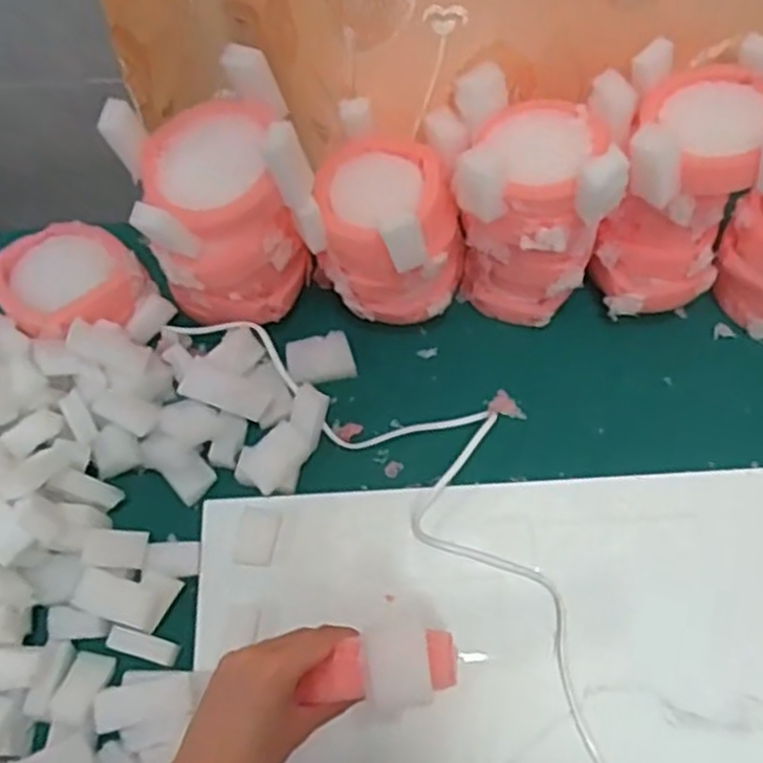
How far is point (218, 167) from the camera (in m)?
0.53
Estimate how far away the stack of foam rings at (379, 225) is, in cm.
60.8
